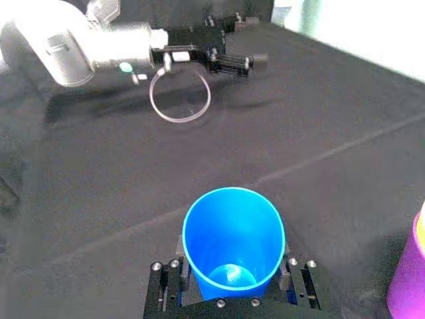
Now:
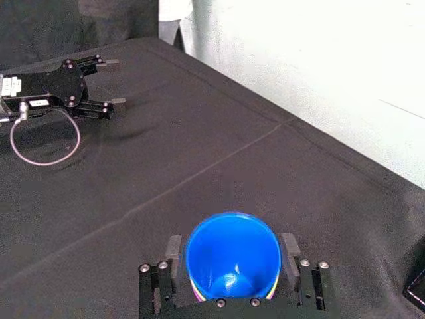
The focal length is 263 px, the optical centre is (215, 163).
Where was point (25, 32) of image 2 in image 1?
[154, 12]
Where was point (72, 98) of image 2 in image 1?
[214, 50]
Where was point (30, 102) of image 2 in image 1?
[174, 55]
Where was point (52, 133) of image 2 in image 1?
[177, 98]
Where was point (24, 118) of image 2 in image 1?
[168, 69]
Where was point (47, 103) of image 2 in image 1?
[188, 57]
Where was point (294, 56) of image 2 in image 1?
out of view
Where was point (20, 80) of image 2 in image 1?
[166, 34]
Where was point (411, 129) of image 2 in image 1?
out of view
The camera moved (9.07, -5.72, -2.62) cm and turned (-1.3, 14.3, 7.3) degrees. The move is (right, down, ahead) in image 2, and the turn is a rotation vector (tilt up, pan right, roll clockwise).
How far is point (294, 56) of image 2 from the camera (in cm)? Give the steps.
Same point in image 1: out of view, so can't triangulate
Estimated depth: about 74.4 cm
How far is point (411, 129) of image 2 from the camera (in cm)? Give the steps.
Same point in image 1: out of view, so can't triangulate
Estimated depth: about 56.9 cm
